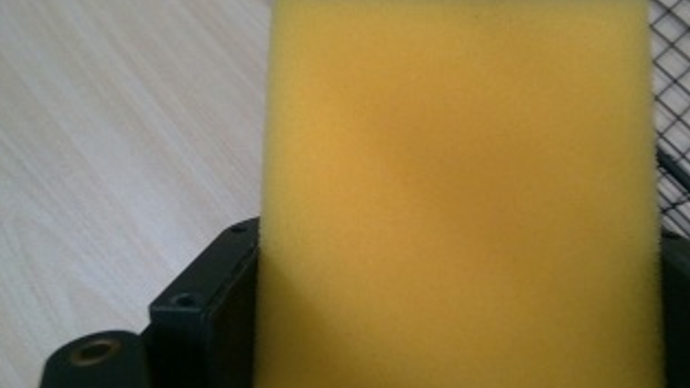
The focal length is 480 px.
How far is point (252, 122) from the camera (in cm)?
22.2
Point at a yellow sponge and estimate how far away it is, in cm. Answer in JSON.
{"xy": [461, 221], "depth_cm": 7.7}
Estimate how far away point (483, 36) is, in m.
0.080
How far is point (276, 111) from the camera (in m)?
0.080
